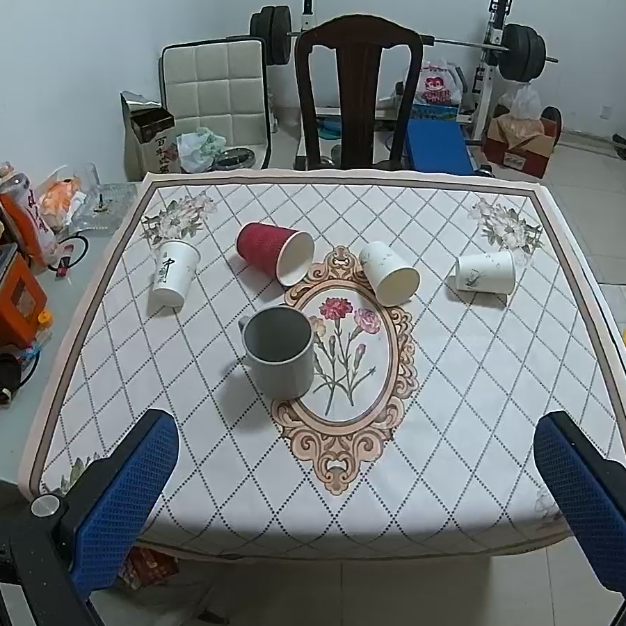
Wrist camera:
Q: In a mirror-image copy of this photo, is the grey mug to the right or left of the white paper cup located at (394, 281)?
A: right
Q: One person says the grey mug is left of the white paper cup in the camera view; another says right. Which word did the mistaken person use: left or right?
A: right
